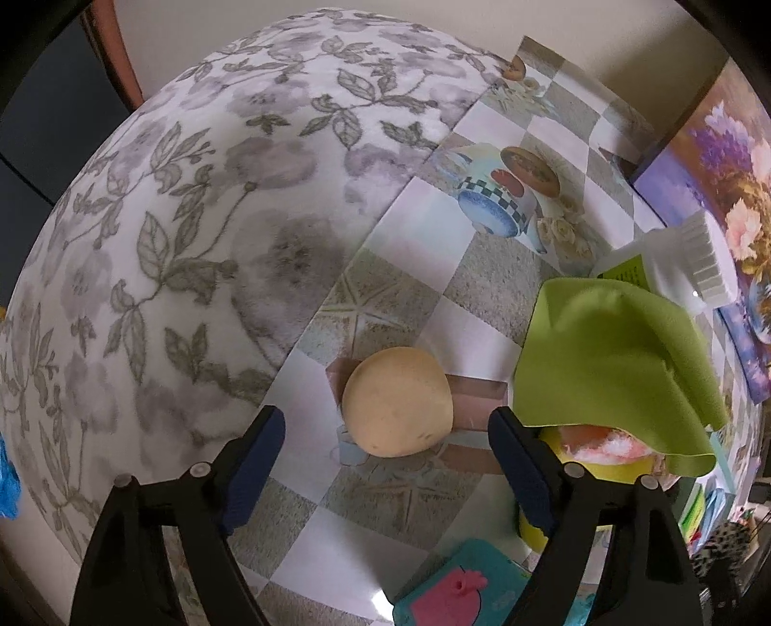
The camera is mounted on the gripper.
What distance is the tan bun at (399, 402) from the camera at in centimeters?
That's 12.2 centimetres.
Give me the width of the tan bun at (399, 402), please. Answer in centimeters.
Close to 5.0 centimetres.
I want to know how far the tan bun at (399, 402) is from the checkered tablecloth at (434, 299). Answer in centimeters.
That's roughly 5.8 centimetres.
